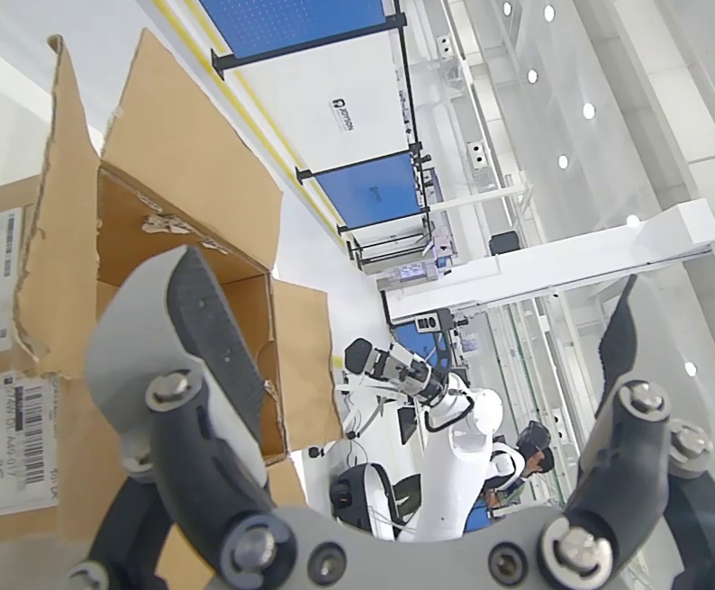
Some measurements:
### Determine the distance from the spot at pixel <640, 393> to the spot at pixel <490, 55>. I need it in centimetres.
809.5 centimetres

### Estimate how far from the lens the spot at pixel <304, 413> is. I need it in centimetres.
59.9 centimetres

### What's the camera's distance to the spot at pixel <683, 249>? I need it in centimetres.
420.1 centimetres

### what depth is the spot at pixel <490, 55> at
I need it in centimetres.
673.2 centimetres

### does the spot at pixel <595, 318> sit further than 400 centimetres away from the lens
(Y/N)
Y

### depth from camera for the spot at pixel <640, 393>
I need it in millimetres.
77 millimetres

